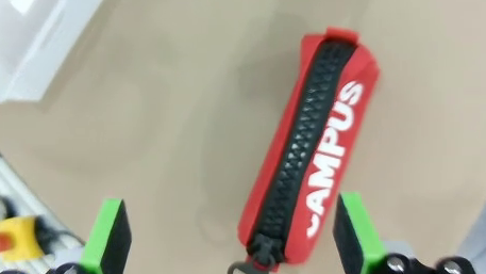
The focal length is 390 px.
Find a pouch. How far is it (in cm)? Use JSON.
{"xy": [315, 142], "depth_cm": 28.4}
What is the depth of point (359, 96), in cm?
34.7
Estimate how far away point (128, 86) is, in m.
0.45
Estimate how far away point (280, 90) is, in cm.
40.0
